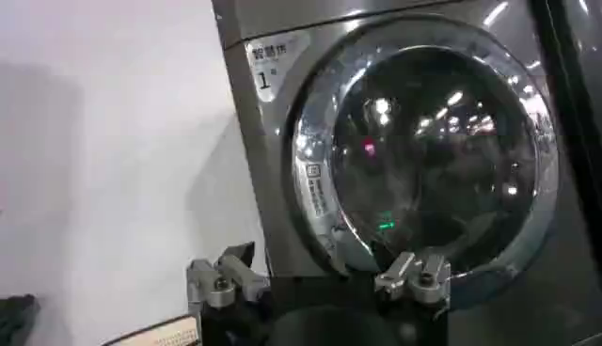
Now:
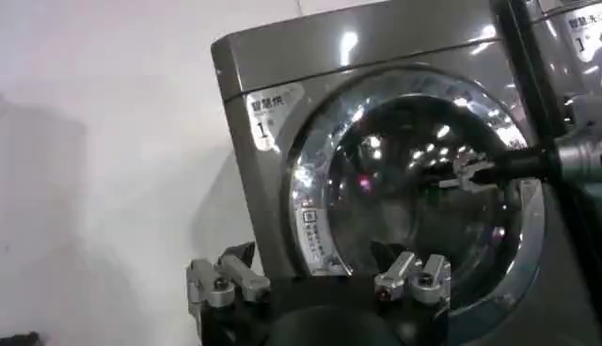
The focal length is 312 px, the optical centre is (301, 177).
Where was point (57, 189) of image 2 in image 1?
[51, 152]
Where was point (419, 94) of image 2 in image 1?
[433, 46]
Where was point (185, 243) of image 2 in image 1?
[183, 211]
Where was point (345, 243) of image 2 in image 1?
[349, 205]
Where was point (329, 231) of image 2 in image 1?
[333, 189]
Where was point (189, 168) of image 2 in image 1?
[187, 135]
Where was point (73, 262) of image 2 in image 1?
[69, 227]
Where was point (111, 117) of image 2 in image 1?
[106, 79]
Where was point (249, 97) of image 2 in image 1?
[251, 44]
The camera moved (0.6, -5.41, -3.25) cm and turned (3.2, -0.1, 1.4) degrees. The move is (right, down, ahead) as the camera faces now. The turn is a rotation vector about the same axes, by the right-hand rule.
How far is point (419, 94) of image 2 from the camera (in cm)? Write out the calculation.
In image 1: (433, 46)
Lens distortion: small
Without the rotation = (433, 46) rotated by (-3.2, 0.1, -1.4) degrees = (428, 63)
Disparity in y = 63 − 94 = -31 px
Pixels from centre = 63 − 177 = -114 px
Depth = (focal length × move down − pixels from centre × move ahead) / disparity = (312 × (-5.41) − (-114) × (-3.25)) / (-31) = (-1687.92 − 370.5) / (-31) = -2058.42 / (-31) = 66.4 cm
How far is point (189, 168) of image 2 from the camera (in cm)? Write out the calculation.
In image 1: (187, 135)
Lens distortion: small
Without the rotation = (187, 135) rotated by (-3.2, 0.1, -1.4) degrees = (187, 155)
Disparity in y = 155 − 168 = -13 px
Pixels from centre = 155 − 177 = -22 px
Depth = (focal length × move down − pixels from centre × move ahead) / disparity = (312 × (-5.41) − (-22) × (-3.25)) / (-13) = (-1687.92 − 71.5) / (-13) = -1759.42 / (-13) = 135.3 cm
